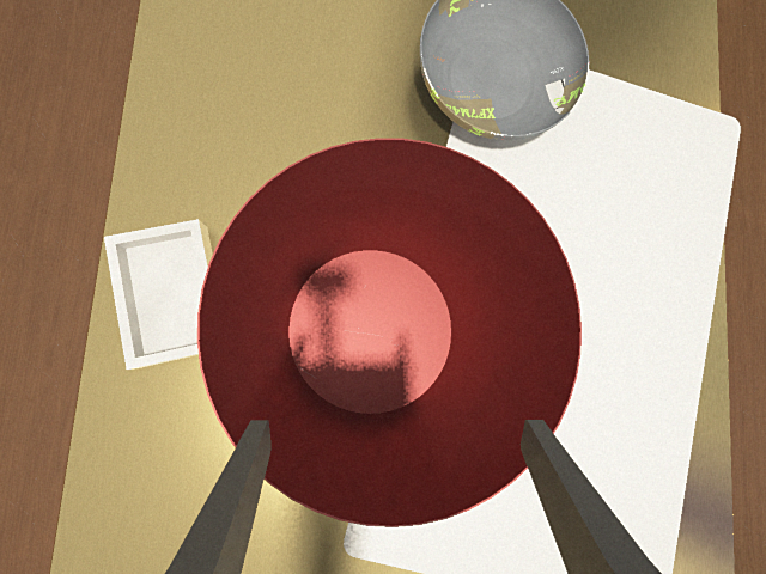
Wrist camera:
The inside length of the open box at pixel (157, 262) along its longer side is 10.1 centimetres.
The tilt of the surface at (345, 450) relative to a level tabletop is 80 deg.
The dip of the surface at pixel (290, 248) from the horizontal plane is 80 deg.
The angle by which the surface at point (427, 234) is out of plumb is 11 deg.
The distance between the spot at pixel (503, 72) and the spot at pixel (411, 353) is 31.4 centimetres.
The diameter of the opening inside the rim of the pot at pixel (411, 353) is 21.0 centimetres.
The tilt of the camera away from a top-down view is 9 deg.
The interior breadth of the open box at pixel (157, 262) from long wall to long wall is 6.4 centimetres.
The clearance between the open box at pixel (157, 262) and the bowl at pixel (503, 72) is 24.6 centimetres.
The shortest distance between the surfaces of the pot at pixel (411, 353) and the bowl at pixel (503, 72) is 11.9 centimetres.
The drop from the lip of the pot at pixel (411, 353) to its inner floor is 17.8 centimetres.
